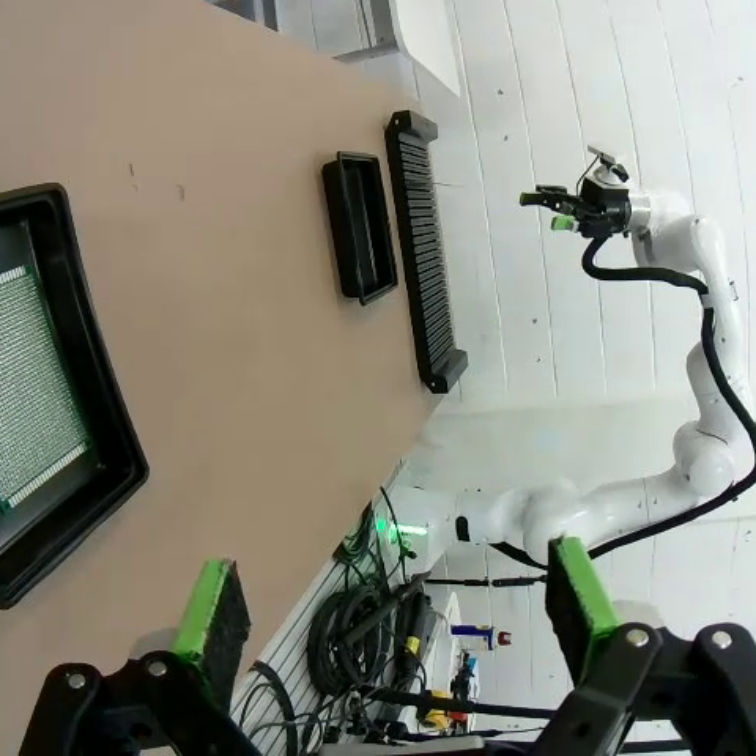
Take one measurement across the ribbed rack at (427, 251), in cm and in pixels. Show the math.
True size: about 48.2 cm
Edges: (407, 111), (445, 392)
Size in pixels = sqrt((445 - 407)^2 + (392 - 111)^2) = 284 px
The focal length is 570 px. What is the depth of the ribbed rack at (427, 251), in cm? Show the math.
Depth = focal length * true size / size in pixels = 570 * 48.2 / 284 = 96.7 cm
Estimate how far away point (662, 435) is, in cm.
198.6
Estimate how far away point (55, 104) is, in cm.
27.9
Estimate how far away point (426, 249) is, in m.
0.968
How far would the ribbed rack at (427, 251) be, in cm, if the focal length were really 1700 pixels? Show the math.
Depth = focal length * true size / size in pixels = 1700 * 48.2 / 284 = 288.5 cm
